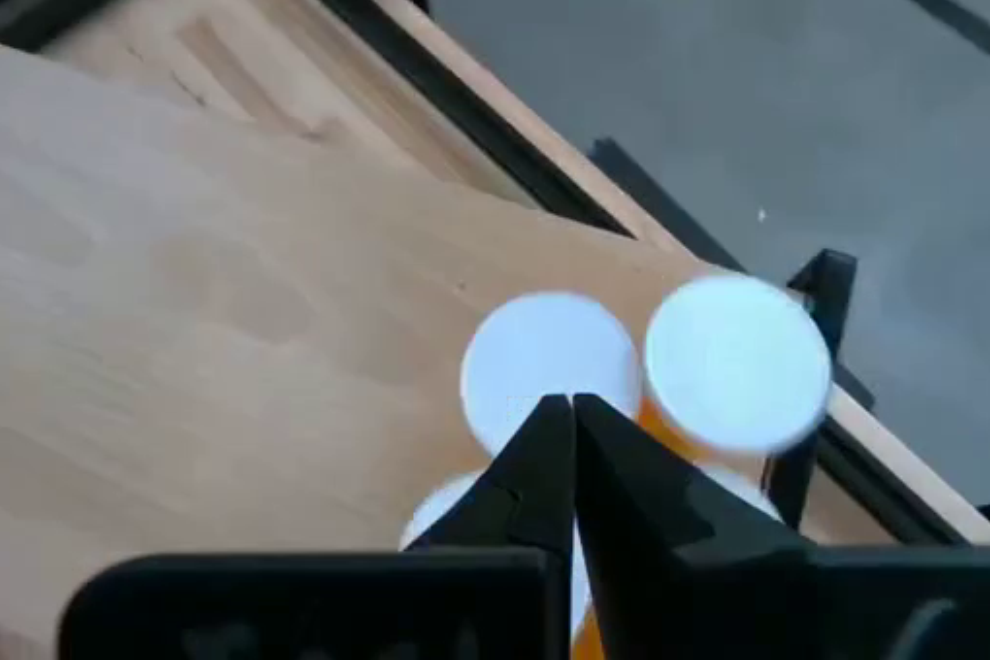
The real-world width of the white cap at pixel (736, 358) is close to 4.4 centimetres.
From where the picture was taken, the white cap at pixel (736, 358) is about 14.9 centimetres away.
